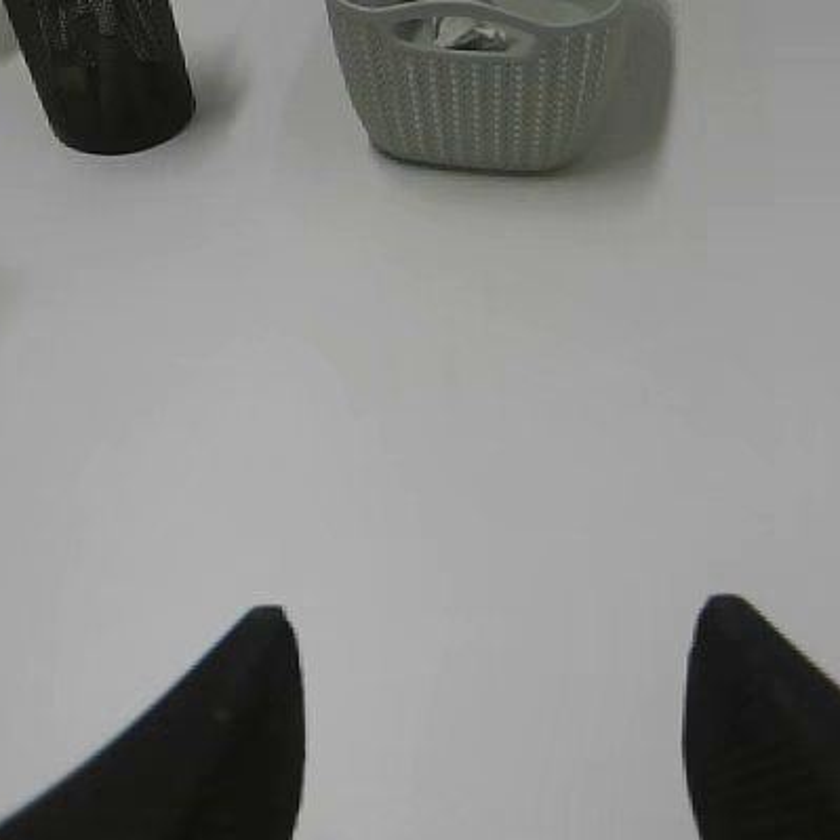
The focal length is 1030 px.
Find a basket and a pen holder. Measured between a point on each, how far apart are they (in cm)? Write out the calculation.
Basket: at (516, 110), depth: about 49.5 cm
Pen holder: at (106, 57), depth: about 51.0 cm
Gap in the image plane: about 20.3 cm
Depth gap = 51.0 - 49.5 = 1.5 cm
Distance = sqrt(gap in the image plane^2 + depth gap^2) = sqrt(20.3^2 + 1.5^2) = 20.4 cm
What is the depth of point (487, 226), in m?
0.507
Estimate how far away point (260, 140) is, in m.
0.550
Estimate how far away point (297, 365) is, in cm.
44.7
